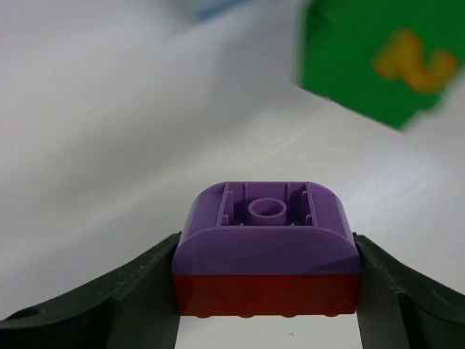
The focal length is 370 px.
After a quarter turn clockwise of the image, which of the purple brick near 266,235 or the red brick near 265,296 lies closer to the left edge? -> the red brick
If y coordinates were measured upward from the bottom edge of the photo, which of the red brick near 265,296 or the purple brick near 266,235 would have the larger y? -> the purple brick
